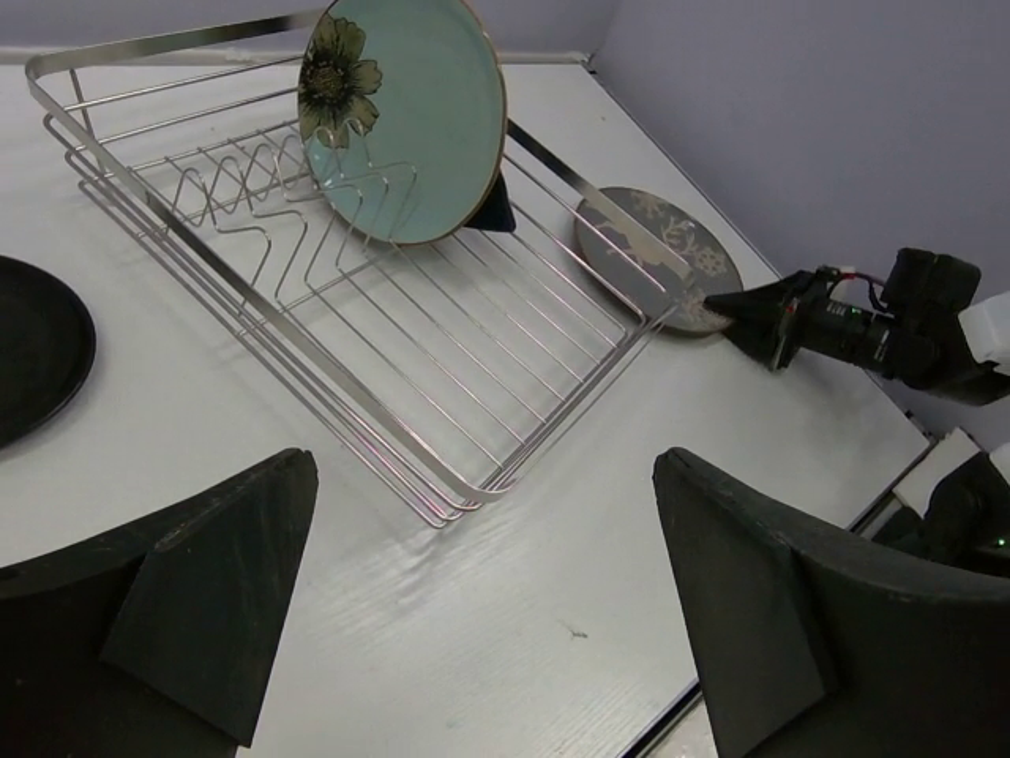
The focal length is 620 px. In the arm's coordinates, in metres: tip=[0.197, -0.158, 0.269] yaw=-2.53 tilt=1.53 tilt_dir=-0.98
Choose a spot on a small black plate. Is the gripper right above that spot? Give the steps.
Small black plate: pixel (48, 327)
Where the gripper would land: (334, 678)
Gap right in the image ≈ -0.214 m
Gap up in the image ≈ 0.191 m
Image right, in the arm's axes = (cos(yaw), sin(yaw)) = (cos(-2.53), sin(-2.53)) = (-0.819, -0.574)
Image up, in the arm's axes = (-sin(yaw), cos(yaw)) = (0.574, -0.819)
Move = gap right × image right + gap up × image up = -0.214 × (-0.819, -0.574) + 0.191 × (0.574, -0.819) = (0.285, -0.034) m
Goal = tip + move = (0.197, -0.158) + (0.285, -0.034) = (0.482, -0.192) m
Length of the move = √(0.285² + (-0.034)²) = 0.287 m
Lined up (within 0.02 m)? 0.287 ≥ 0.02, so no
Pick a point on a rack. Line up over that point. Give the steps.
Rack: pixel (450, 356)
Where the gripper would land: (334, 678)
Gap right in the image ≈ 0.055 m
Gap up in the image ≈ 0.249 m
Image right, in the arm's axes = (cos(yaw), sin(yaw)) = (cos(-2.53), sin(-2.53)) = (-0.819, -0.574)
Image up, in the arm's axes = (-sin(yaw), cos(yaw)) = (0.574, -0.819)
Move = gap right × image right + gap up × image up = 0.055 × (-0.819, -0.574) + 0.249 × (0.574, -0.819) = (0.098, -0.236) m
Goal = tip + move = (0.197, -0.158) + (0.098, -0.236) = (0.295, -0.394) m
Length of the move = √(0.098² + (-0.236)²) = 0.256 m
Lined up already (within 0.02 m)? 0.256 ≥ 0.02, so no
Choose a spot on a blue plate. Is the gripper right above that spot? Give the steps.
Blue plate: pixel (401, 86)
Where the gripper would land: (334, 678)
Gap right in the image ≈ -0.030 m, after correcting for the viewing angle (in raw pixels, the point is right of the landing spot)
Gap up in the image ≈ 0.407 m
Image right, in the arm's axes = (cos(yaw), sin(yaw)) = (cos(-2.53), sin(-2.53)) = (-0.819, -0.574)
Image up, in the arm's axes = (-sin(yaw), cos(yaw)) = (0.574, -0.819)
Move = gap right × image right + gap up × image up = -0.030 × (-0.819, -0.574) + 0.407 × (0.574, -0.819) = (0.258, -0.316) m
Goal = tip + move = (0.197, -0.158) + (0.258, -0.316) = (0.455, -0.474) m
Length of the move = √(0.258² + (-0.316)²) = 0.408 m
Lined up (within 0.02 m)? 0.408 ≥ 0.02, so no
